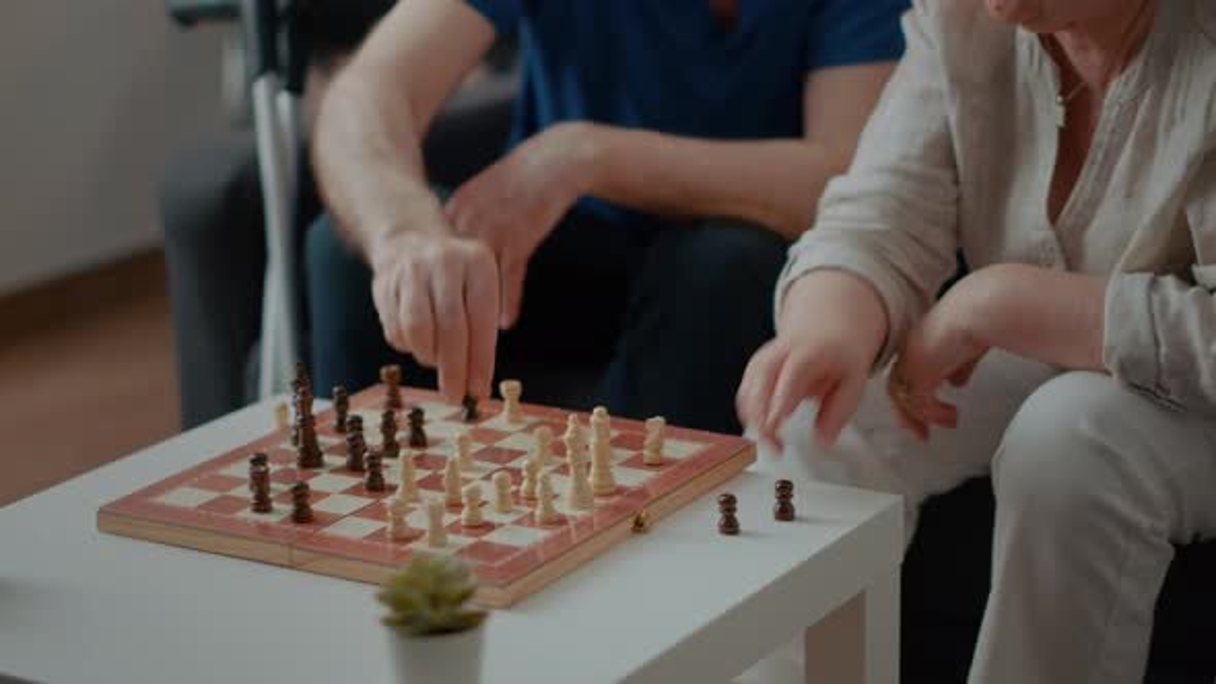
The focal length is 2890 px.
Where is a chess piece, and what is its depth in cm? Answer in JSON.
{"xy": [308, 431], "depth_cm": 220.8}
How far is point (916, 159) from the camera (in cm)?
239.0
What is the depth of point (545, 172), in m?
2.620
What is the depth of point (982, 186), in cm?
238.5
